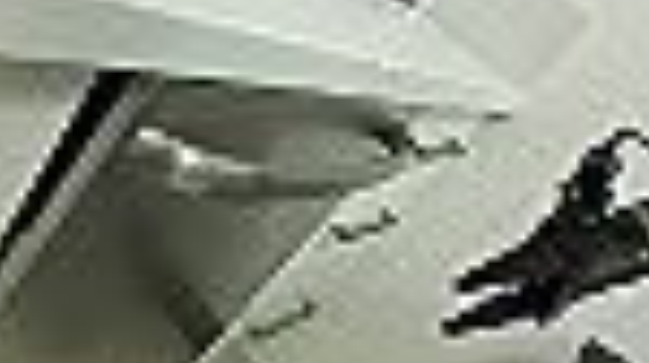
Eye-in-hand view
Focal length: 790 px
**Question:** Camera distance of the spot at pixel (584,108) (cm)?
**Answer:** 147

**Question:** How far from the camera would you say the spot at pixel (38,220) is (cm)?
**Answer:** 51

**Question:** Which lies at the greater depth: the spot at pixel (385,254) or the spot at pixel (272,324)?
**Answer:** spot at pixel (385,254)

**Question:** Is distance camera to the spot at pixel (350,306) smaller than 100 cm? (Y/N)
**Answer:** N

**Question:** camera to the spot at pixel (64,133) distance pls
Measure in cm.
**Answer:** 50

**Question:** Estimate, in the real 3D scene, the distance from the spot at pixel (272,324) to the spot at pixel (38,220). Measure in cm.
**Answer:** 92

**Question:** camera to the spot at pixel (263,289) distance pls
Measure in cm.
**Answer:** 116

